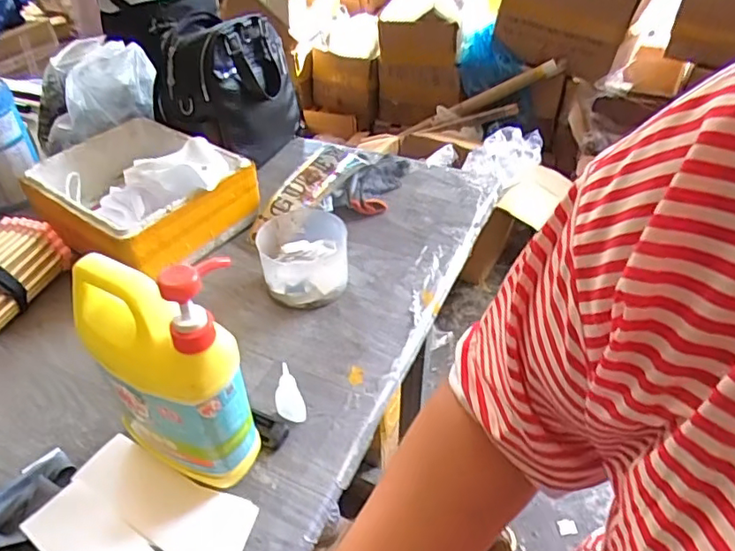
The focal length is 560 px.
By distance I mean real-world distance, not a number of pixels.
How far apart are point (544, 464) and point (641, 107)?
213.4cm

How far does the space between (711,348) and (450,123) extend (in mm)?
2293

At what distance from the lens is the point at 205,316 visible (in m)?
0.405

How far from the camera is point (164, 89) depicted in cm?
92.6

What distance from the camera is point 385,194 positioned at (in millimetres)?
922

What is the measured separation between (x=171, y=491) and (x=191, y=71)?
656mm

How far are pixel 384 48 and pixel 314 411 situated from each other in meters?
2.455

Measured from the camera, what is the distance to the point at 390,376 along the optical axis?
63.2 centimetres

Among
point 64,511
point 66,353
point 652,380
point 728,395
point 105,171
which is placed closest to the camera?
point 728,395

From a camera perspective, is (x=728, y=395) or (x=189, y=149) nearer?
(x=728, y=395)

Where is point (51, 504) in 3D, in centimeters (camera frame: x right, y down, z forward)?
(-29.2, 21.2, 50.0)

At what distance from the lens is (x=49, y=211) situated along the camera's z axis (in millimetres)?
775

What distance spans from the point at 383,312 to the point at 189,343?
1.142 feet

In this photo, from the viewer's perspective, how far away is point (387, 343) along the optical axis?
670mm

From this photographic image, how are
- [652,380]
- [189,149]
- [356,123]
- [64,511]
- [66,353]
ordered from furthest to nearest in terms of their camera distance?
[356,123]
[189,149]
[66,353]
[64,511]
[652,380]

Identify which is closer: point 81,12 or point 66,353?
point 66,353

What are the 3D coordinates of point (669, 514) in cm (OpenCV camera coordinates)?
(10.6, 8.4, 21.0)

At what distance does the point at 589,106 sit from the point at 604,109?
65 mm

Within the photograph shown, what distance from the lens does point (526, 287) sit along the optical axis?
29.9cm

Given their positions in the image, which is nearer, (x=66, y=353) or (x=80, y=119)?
(x=66, y=353)

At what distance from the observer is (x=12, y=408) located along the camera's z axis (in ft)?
1.988

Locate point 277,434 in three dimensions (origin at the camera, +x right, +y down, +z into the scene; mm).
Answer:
(-91, 159, 563)

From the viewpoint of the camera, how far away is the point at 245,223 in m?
0.832
